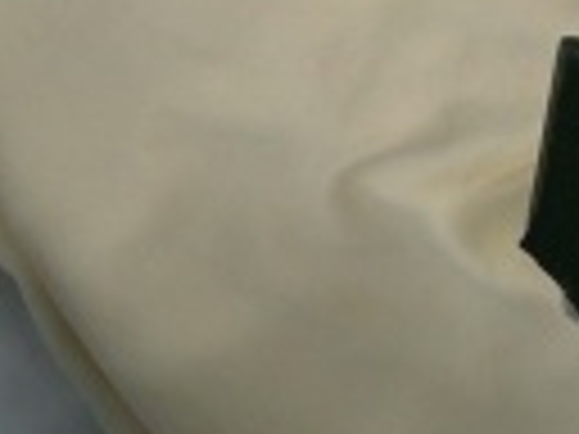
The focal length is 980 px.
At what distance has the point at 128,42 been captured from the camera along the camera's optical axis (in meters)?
0.14

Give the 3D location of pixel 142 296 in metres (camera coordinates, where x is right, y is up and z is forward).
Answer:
(-0.017, -0.009, 0.113)

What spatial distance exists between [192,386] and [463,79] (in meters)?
0.07

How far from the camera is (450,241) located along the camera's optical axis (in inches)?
5.12

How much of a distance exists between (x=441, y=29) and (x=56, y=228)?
0.244ft

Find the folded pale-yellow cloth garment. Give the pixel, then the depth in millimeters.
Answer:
[377,146], 146 millimeters

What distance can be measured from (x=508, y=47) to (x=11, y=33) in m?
0.08

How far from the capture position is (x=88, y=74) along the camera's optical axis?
127 mm

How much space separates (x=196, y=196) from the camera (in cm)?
12.3

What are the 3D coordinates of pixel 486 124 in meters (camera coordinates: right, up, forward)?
(0.029, 0.014, 0.151)

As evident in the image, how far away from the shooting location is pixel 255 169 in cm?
13.1

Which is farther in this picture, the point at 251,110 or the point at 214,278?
the point at 251,110

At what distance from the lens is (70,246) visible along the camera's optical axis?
0.374 ft

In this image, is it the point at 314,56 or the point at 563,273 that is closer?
the point at 563,273

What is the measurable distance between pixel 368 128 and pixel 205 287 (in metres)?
0.04

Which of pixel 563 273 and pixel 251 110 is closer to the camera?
pixel 563 273

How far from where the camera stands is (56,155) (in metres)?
0.12

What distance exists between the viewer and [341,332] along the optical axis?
115 mm
